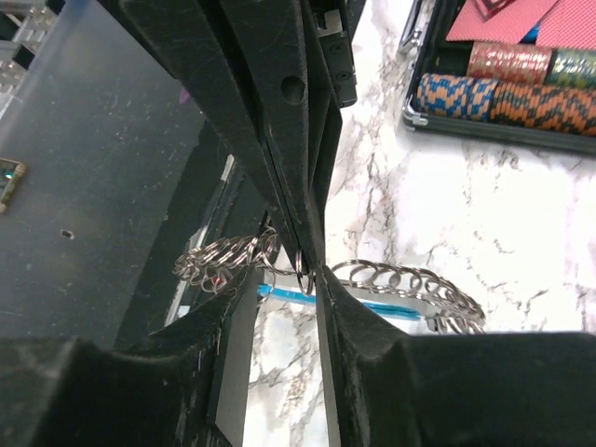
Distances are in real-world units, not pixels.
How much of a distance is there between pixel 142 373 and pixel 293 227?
0.360ft

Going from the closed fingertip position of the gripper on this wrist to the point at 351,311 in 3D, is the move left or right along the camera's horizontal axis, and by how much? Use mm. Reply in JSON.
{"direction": "right", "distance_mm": 19}

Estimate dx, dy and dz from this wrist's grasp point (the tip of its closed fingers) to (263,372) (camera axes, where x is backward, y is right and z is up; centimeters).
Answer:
(-20.3, -3.0, -12.2)

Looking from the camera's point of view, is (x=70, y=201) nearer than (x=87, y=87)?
Yes

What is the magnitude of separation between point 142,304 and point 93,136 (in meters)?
0.269

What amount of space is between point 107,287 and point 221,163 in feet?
0.653

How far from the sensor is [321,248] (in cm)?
16.7

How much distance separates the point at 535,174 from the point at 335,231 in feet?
0.649

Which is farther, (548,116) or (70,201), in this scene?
(70,201)

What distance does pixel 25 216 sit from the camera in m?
0.502

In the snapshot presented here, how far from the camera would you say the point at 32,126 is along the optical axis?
561 millimetres

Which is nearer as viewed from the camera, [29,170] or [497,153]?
[497,153]

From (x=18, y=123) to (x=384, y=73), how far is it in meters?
0.565

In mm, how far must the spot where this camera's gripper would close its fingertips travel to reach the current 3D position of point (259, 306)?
236

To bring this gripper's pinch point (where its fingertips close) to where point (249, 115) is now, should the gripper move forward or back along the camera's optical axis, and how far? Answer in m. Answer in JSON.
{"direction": "back", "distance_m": 0.022}

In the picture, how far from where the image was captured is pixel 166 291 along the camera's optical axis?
407 millimetres

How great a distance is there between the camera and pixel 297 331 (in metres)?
0.356

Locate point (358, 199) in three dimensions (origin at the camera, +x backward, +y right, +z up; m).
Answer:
(-0.382, 0.061, 0.027)

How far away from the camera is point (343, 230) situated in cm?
37.6

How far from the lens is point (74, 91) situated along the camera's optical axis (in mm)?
562

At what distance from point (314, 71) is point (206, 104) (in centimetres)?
4.9

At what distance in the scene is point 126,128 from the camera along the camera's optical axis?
19.88 inches

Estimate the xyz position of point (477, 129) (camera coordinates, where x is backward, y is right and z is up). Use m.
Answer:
(-0.344, 0.167, 0.091)

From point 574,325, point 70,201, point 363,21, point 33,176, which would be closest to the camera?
point 574,325

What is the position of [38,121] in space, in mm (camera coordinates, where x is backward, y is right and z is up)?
(-561, -407, 161)

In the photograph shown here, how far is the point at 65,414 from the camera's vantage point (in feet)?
0.122

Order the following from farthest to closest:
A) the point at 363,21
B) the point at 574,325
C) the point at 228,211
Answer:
the point at 363,21 → the point at 228,211 → the point at 574,325
